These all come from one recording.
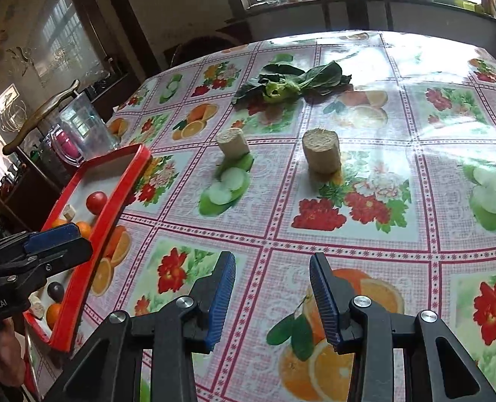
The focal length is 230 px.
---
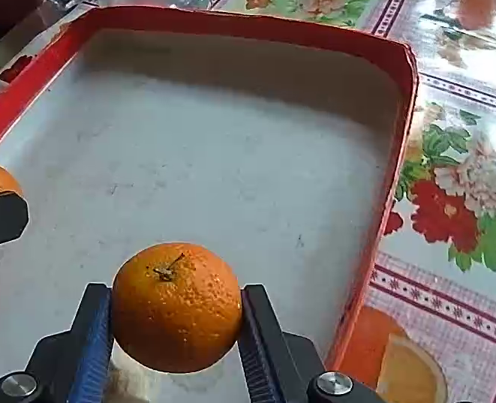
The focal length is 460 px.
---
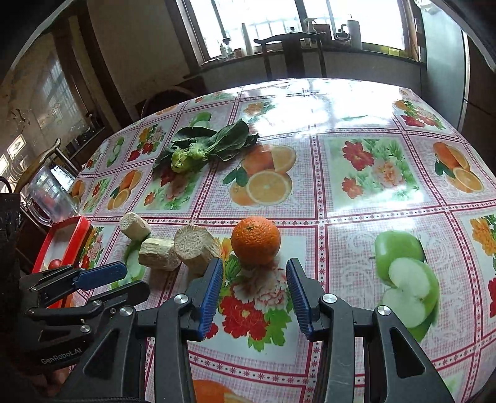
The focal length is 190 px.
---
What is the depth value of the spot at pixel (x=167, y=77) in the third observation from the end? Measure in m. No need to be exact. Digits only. 0.48
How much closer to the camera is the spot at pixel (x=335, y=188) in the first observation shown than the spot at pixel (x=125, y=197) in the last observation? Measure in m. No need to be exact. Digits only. 0.08
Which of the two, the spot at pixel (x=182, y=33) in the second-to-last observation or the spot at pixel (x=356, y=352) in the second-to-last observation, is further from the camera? spot at pixel (x=182, y=33) in the second-to-last observation
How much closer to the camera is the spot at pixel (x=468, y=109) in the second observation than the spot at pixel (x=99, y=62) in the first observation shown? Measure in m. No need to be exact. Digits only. 0.99
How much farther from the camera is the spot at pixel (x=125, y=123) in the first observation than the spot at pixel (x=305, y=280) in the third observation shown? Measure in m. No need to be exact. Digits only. 0.37
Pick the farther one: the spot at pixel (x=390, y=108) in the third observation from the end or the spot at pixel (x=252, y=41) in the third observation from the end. spot at pixel (x=252, y=41) in the third observation from the end
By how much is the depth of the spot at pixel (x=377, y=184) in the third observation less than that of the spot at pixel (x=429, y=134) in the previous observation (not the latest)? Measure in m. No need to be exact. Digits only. 0.06
